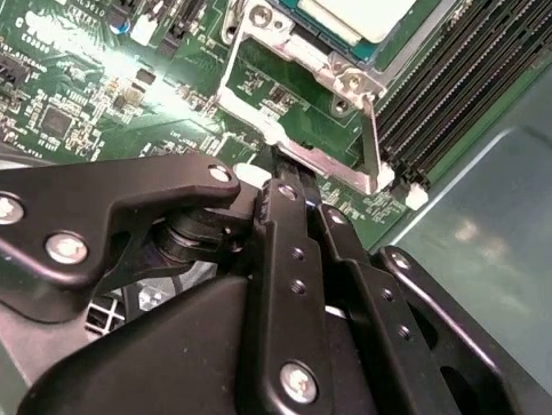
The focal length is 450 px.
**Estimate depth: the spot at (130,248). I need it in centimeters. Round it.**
10 centimeters

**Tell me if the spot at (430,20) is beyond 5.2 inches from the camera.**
yes

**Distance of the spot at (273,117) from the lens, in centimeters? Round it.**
20 centimeters

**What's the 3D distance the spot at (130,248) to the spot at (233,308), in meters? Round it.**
0.03 meters

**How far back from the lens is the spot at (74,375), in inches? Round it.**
2 inches

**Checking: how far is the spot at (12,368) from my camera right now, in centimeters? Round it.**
6 centimeters

